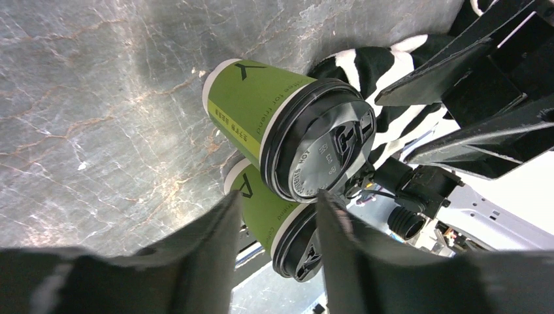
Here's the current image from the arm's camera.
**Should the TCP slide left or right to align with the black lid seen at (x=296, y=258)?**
right

